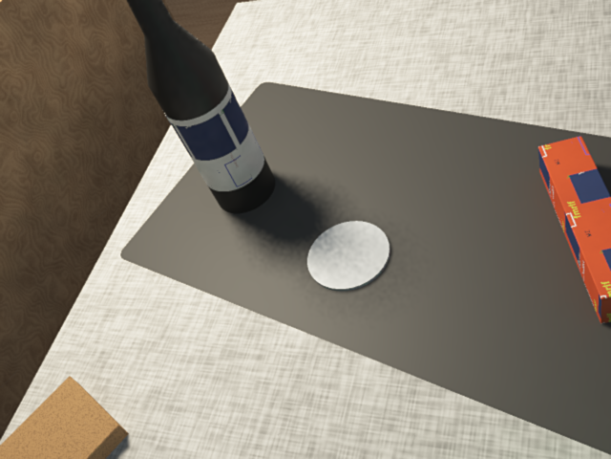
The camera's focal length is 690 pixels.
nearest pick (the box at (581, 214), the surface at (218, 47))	The box at (581, 214)
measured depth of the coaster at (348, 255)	72.3 centimetres
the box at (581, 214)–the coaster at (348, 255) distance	23.1 centimetres
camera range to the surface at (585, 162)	66.1 centimetres
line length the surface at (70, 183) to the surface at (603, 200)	71.5 centimetres
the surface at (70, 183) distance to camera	99.5 centimetres
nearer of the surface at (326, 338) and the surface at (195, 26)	The surface at (326, 338)
